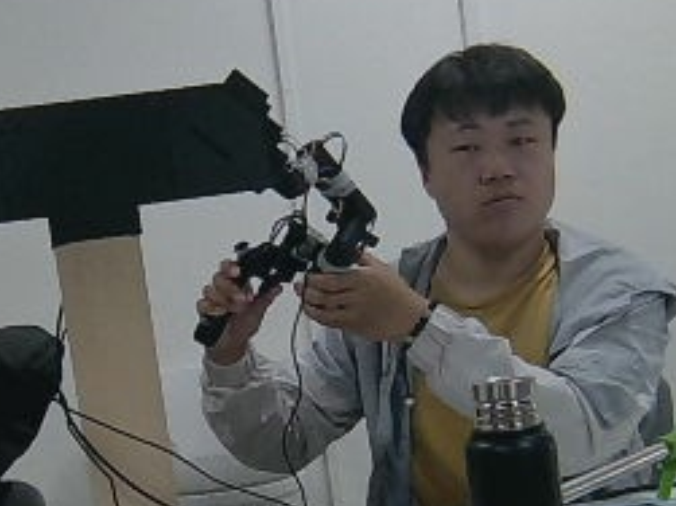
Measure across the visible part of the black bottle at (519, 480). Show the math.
Real size ≈ 6.8 cm
Edge pixels: (468, 486), (559, 477)
Size in pixels = √((559 − 468)² + (486 − 477)²) = 91 px
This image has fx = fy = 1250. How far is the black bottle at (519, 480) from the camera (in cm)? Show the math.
Depth = focal length × real size / size in pixels = 1250 × 6.8 / 91 = 93.4 cm
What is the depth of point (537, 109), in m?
1.556
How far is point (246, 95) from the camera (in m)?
1.366
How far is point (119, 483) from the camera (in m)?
1.383
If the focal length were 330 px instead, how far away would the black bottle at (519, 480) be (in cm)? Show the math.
Depth = focal length × real size / size in pixels = 330 × 6.8 / 91 = 24.7 cm
